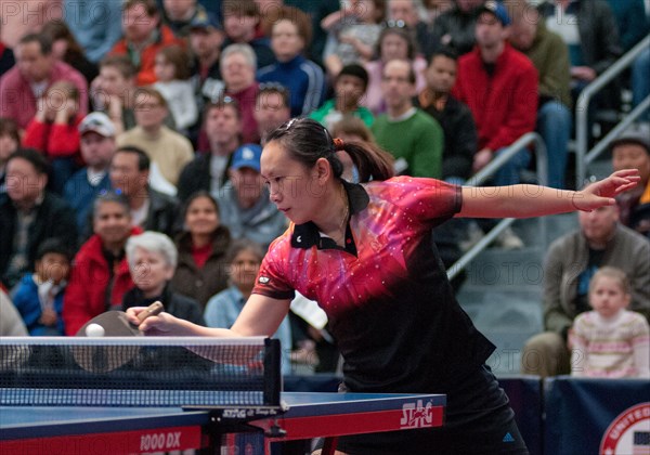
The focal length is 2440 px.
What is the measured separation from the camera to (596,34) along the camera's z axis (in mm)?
22234

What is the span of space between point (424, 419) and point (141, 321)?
3.23ft

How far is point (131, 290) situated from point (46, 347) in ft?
26.6

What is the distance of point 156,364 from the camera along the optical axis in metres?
7.46

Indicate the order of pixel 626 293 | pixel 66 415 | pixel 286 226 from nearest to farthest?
pixel 66 415
pixel 626 293
pixel 286 226

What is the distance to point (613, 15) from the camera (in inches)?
878

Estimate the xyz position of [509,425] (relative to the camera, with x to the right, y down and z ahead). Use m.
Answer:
(0.66, 0.71, 8.72)

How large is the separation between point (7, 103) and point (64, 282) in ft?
19.5

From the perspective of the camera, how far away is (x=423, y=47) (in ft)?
73.4

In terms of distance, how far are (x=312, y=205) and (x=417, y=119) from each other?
10251 millimetres

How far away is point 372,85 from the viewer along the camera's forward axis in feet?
69.1

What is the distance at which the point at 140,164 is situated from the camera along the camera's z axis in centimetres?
1930

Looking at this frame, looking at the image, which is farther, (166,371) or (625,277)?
(625,277)

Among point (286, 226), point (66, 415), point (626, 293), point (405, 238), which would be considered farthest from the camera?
point (286, 226)

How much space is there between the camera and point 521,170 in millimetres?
19734

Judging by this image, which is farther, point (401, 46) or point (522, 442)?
point (401, 46)

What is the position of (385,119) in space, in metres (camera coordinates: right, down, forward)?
(0.47, -0.85, 19.17)

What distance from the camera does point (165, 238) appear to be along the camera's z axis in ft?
53.4

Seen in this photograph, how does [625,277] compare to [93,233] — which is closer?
[625,277]

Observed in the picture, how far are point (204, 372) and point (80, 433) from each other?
104 centimetres

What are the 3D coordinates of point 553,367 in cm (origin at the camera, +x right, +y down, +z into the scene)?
(149, 91, 1591)

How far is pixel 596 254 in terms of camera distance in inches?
666

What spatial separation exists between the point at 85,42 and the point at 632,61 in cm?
716
